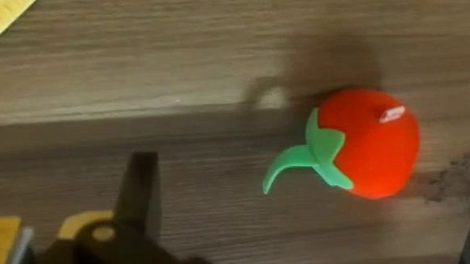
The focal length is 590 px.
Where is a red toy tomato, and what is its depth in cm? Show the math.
Position in the image: (373, 143)
Edge pixels: (339, 187), (344, 89)
Span in pixels = sqrt((344 - 339)**2 + (187 - 89)**2) = 98 px
Real span ~ 4.8 cm
Depth = focal length * real span / span in pixels = 590 * 4.8 / 98 = 28.9 cm
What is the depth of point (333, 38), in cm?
28.1
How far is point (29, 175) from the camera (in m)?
0.302
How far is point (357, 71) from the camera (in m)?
0.294
